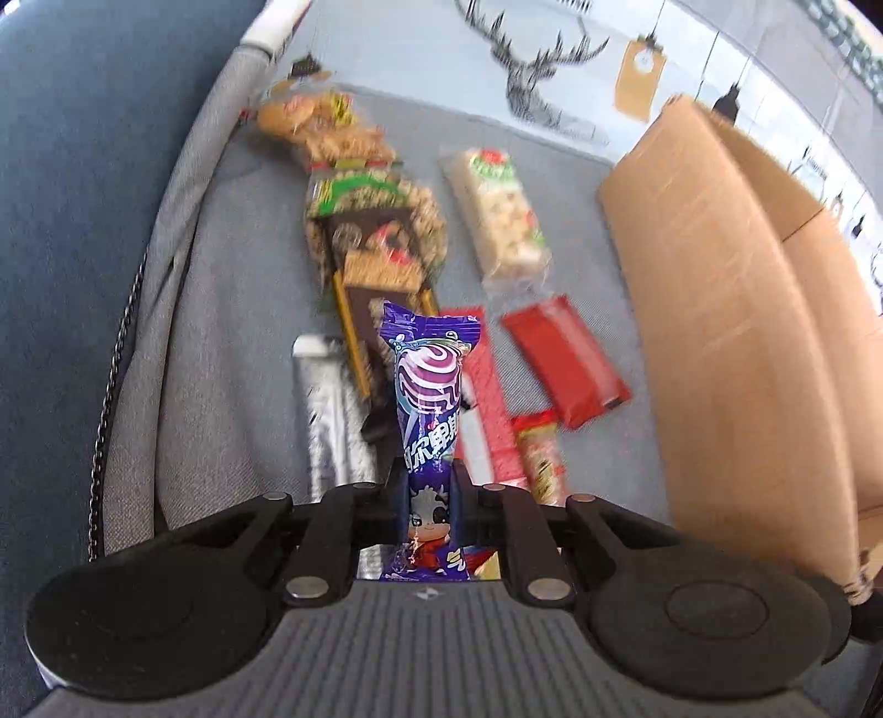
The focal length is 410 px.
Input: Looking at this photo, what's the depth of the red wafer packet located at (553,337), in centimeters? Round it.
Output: 24 centimeters
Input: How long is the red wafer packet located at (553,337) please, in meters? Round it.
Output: 0.08 meters
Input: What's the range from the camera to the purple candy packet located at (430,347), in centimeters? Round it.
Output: 14 centimeters
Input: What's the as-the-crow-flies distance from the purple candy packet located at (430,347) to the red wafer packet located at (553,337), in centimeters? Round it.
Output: 12 centimeters
